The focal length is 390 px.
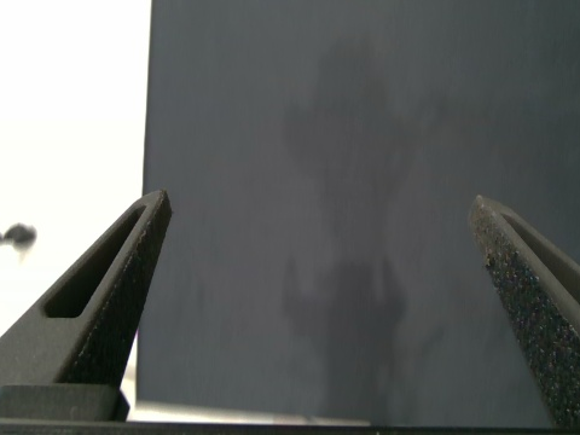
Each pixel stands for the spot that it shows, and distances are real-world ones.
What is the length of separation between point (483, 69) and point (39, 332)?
0.492 metres

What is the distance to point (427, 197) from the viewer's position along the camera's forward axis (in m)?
0.437

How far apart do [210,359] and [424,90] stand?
1.307 feet

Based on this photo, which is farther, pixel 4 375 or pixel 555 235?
pixel 555 235

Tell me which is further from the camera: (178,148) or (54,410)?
(178,148)

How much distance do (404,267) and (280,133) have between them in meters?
0.210

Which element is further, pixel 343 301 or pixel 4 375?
pixel 343 301

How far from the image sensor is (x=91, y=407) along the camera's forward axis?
2.44 inches

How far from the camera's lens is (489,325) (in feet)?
1.362

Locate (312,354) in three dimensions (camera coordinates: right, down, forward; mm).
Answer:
(25, 154, 441)

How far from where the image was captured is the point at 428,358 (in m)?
0.422

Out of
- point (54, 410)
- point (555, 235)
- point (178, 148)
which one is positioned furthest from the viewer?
point (178, 148)

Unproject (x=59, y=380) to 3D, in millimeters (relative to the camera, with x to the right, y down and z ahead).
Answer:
(-39, 28, 66)

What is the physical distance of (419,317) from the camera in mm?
427

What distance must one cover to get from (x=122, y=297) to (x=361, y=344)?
1.264ft

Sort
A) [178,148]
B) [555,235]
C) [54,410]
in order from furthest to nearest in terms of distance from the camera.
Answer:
1. [178,148]
2. [555,235]
3. [54,410]

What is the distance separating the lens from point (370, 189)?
1.468 feet

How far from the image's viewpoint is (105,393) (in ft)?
0.211

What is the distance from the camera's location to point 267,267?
0.458m

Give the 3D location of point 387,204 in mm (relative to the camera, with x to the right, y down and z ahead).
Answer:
(110, -14, 443)

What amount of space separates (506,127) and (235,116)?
31.2cm

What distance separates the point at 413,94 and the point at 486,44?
9.9cm

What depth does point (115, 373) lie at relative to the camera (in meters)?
0.084
